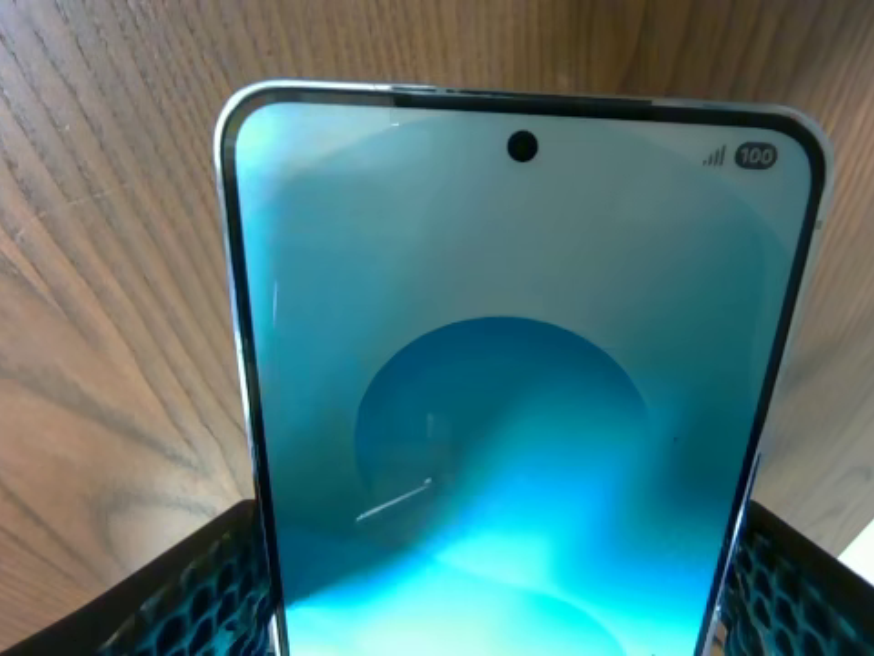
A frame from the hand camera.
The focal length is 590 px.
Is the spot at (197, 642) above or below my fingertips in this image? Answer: The spot at (197, 642) appears below the fingertips in the image.
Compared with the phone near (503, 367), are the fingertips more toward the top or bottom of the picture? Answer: The fingertips are nearer the bottom of the picture than the phone near (503, 367).
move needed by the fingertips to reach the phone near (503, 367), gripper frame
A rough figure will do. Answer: 3 millimeters to the right, 33 millimeters up and 3 millimeters back in the hand's frame.
